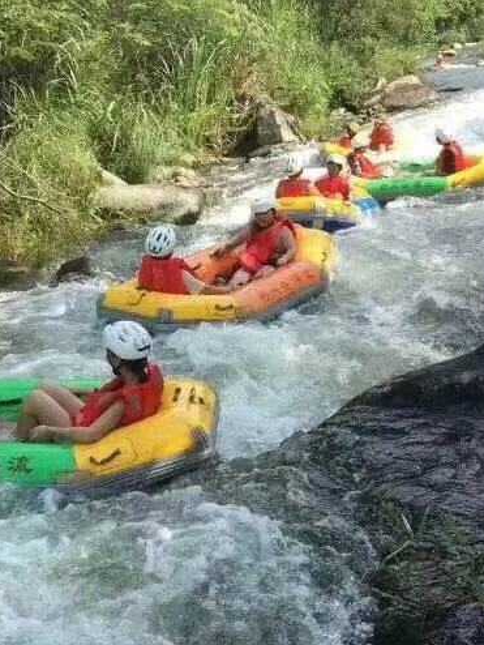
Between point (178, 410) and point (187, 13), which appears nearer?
point (178, 410)

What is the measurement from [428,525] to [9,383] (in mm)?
2698

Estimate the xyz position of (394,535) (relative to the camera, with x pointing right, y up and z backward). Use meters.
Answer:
(0.68, -0.95, -3.94)

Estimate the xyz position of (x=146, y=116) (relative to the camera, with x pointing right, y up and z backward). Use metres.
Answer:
(-1.22, 2.62, -11.48)

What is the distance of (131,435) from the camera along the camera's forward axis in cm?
471

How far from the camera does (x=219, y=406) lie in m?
5.48

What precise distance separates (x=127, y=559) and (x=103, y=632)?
0.54 meters

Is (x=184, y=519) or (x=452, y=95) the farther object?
(x=452, y=95)

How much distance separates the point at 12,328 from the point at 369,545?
13.6 ft

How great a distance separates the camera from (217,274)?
7.79 metres

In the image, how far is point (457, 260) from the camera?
8.50m

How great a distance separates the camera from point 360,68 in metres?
17.5

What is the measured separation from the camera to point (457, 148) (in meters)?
11.0

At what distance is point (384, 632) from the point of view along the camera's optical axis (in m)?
3.36

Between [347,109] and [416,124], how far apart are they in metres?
1.79

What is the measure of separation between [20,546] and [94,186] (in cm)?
638

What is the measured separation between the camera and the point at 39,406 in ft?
16.0

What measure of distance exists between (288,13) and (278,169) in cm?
433

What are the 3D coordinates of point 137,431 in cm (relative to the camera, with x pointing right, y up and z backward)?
(-56, -59, -473)

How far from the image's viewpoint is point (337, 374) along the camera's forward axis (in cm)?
606

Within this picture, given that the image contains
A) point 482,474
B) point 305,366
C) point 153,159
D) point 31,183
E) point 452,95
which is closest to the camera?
point 482,474

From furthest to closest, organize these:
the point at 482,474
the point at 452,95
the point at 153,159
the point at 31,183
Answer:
1. the point at 452,95
2. the point at 153,159
3. the point at 31,183
4. the point at 482,474
